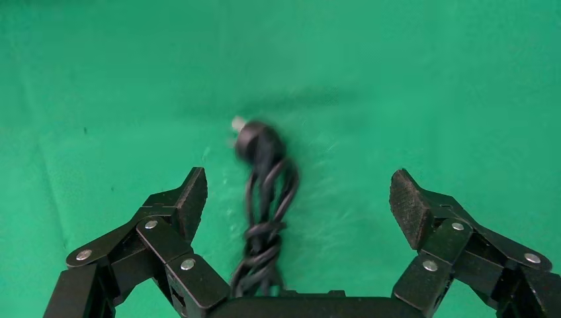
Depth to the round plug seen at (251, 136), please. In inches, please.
About 8.8 in from the camera.
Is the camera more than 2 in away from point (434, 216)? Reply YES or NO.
YES
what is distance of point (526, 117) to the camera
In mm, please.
It's 220 mm away.
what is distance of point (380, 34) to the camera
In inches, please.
The camera is 8.5 in from point (380, 34).
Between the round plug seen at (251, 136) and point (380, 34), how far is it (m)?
I'd say 0.124 m.
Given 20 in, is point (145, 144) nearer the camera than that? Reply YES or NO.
YES
